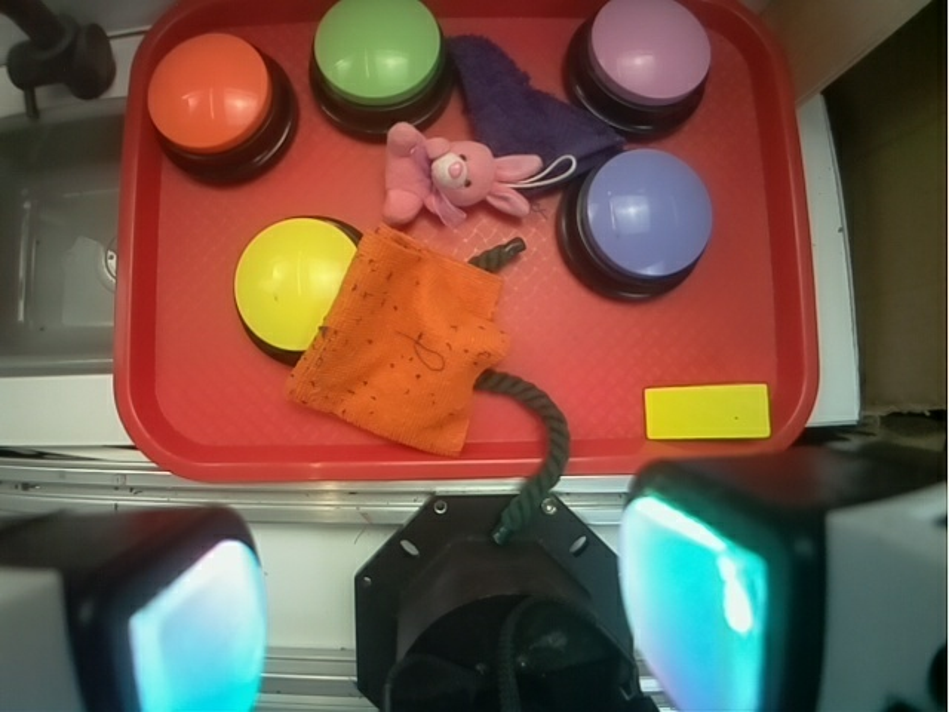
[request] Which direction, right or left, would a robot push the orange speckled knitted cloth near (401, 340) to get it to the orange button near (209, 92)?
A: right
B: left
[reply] B
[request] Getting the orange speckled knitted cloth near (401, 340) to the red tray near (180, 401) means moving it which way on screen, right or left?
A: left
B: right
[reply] A
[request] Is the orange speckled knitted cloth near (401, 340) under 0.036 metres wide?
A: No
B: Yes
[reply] A
